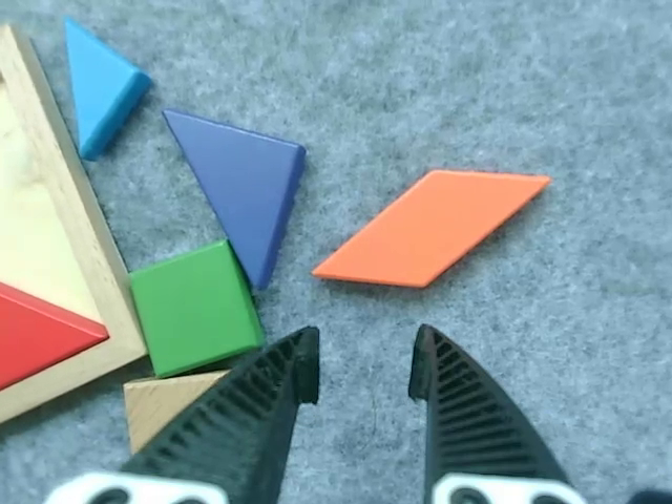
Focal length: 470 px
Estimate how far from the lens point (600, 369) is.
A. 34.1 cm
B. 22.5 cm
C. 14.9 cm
C. 14.9 cm
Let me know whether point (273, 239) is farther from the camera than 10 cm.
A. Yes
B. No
A. Yes
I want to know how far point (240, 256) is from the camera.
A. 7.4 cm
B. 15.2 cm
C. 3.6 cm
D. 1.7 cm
B. 15.2 cm
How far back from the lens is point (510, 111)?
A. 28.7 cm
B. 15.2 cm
B. 15.2 cm
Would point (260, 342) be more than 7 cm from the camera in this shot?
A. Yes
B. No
A. Yes
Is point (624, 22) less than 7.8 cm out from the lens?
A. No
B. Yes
A. No
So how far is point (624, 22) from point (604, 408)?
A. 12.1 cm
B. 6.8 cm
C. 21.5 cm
A. 12.1 cm
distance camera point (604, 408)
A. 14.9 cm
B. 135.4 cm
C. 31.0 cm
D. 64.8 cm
A. 14.9 cm
